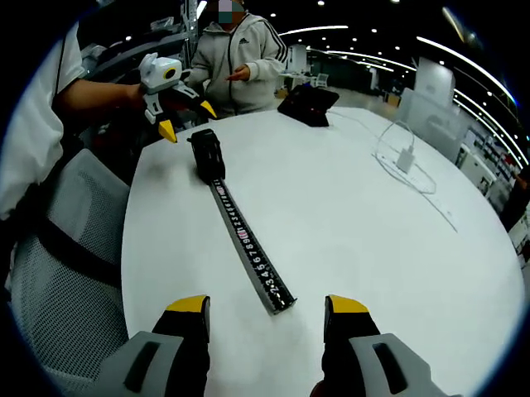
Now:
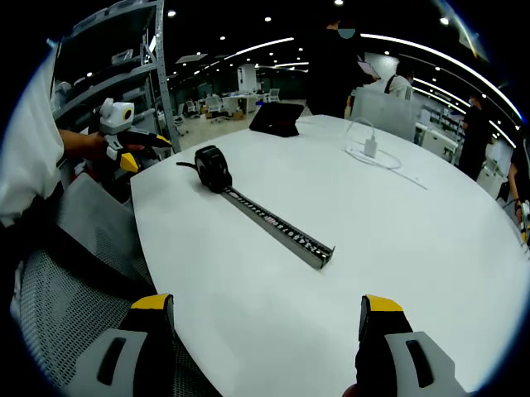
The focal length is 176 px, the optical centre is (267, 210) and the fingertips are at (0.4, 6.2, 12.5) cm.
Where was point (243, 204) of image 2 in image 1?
[223, 205]
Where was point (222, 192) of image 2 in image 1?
[211, 184]
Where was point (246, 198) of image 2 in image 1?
[231, 197]
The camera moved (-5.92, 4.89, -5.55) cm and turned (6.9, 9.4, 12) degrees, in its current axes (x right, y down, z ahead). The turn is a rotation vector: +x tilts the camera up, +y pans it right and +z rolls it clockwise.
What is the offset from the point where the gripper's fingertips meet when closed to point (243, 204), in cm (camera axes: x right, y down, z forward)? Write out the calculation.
Match in image 1: (223, 205)
Lens distortion: small
Corrected for the turn = (223, 205) rotated by (-6.9, -9.4, -12) degrees = (193, 240)
Disparity in x = 193 - 243 = -50 px
Pixels from centre = 193 - 267 = -74 px
Depth = (focal length * move right - pixels from centre * move ahead) / disparity = (176 * (-5.92) - (-74) * (-5.55)) / (-50) = (-1041.92 - 410.7) / (-50) = -1452.62 / (-50) = 29.1 cm
Right of the camera = (x - centre x) * depth / focal length = (243 - 267) * 29.1 / 176 = -4.0 cm
Down from the camera = (y - centre y) * depth / focal length = (204 - 210) * 29.1 / 176 = -1.0 cm
Offset = (right, down, depth) - fingertips = (-4.0, -1.0, 29.1) - (0.4, 6.2, 12.5) = (-4.4, -7.2, 16.6) cm
Would closing now pinch that exact spot? no
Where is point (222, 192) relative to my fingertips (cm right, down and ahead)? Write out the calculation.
Match in image 1: (211, 184)
Lens distortion: small
Corrected for the turn = (211, 184) rotated by (-6.9, -9.4, -12) degrees = (176, 220)
Disparity in x = 176 - 222 = -46 px
Pixels from centre = 176 - 267 = -91 px
Depth = (focal length * move right - pixels from centre * move ahead) / disparity = (176 * (-5.92) - (-91) * (-5.55)) / (-46) = (-1041.92 - 505.05) / (-46) = -1546.97 / (-46) = 33.6 cm
Right of the camera: about -8.9 cm
Down from the camera: about -3.6 cm
Offset = (right, down, depth) - fingertips = (-8.9, -3.6, 33.6) - (0.4, 6.2, 12.5) = (-9.3, -9.8, 21.1) cm
Would closing now pinch that exact spot? no
